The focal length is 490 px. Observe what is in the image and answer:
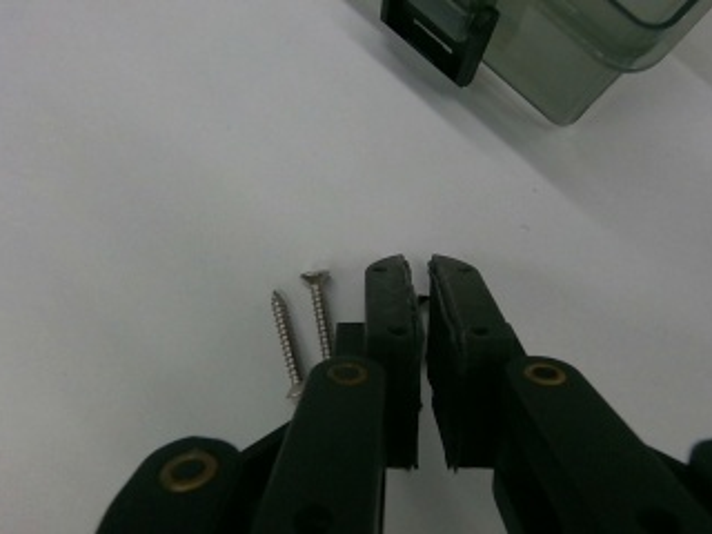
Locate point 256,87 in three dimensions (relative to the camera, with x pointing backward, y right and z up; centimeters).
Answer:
(-12.1, -2.4, 4.4)

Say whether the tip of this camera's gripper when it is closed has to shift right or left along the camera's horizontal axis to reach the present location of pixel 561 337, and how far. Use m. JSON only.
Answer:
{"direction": "right", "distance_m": 0.033}

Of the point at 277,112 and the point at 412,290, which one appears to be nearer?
the point at 412,290

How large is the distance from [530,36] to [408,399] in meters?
0.073

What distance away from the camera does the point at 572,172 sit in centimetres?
11.4

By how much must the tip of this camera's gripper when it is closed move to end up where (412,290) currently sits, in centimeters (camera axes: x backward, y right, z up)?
(2.8, -0.4, 0.2)

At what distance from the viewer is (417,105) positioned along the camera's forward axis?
118 mm

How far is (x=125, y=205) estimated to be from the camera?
0.389 ft

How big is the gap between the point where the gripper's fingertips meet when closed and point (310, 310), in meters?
0.025

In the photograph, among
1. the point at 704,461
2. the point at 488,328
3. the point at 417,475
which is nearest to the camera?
the point at 704,461

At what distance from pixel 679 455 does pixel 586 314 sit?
3.7 centimetres

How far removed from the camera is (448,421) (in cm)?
7.8

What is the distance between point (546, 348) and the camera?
0.108 m

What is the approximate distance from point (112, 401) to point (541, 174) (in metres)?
0.113

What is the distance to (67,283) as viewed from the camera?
0.383ft

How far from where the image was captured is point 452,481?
105 mm

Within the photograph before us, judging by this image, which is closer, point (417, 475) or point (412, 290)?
point (412, 290)

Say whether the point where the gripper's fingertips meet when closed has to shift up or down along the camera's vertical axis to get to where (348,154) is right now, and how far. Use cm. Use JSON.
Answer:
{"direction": "up", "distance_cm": 3.4}

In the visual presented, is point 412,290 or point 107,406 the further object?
point 107,406

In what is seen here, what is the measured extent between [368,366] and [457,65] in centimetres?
7.3

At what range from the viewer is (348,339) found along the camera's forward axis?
0.276 ft

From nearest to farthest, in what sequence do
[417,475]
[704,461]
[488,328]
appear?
[704,461] < [488,328] < [417,475]

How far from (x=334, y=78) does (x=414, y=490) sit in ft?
0.323

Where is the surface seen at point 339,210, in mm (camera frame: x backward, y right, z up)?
(-115, -4, 13)

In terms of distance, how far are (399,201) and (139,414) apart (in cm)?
7.7

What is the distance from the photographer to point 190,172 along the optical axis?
0.390 feet

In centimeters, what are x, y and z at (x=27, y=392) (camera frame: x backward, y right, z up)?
(-11.4, -7.5, -2.9)
